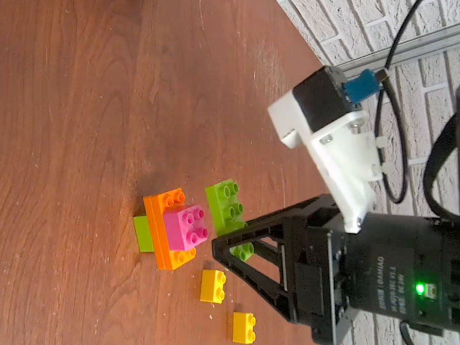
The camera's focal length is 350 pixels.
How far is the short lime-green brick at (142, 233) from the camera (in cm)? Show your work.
Physical size ≈ 3.4 cm
Opposite edges: (139, 215), (147, 252)
Size in pixels = √((147 - 139)² + (252 - 215)²) = 38 px
Distance from the camera = focal length · physical size / size in pixels = 350 · 3.4 / 38 = 31.3 cm
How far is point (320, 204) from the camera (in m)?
0.239
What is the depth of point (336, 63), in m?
0.888
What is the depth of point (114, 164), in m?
0.320
